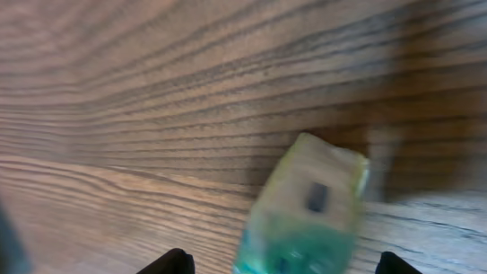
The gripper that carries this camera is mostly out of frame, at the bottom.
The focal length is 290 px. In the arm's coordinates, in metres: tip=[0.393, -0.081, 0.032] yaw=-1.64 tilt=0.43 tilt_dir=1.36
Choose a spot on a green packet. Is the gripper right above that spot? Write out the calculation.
Green packet: pixel (298, 238)
Spot straight below the gripper: (278, 265)
Offset right in the picture ≈ 0.005 m
Offset up in the picture ≈ 0.010 m
Picture right, in the arm's axes = (cos(yaw), sin(yaw)) = (cos(-1.64), sin(-1.64)) = (-0.069, -0.998)
Picture up, in the arm's axes = (-sin(yaw), cos(yaw)) = (0.998, -0.069)
Move = offset right × picture right + offset up × picture up = 0.005 × (-0.069, -0.998) + 0.010 × (0.998, -0.069) = (0.010, -0.006) m
Goal = tip + move = (0.393, -0.081) + (0.010, -0.006) = (0.403, -0.087) m
Distance to move = √(0.010² + (-0.006)²) = 0.012 m
Lined up (within 0.02 m)? 0.012 < 0.02, so yes
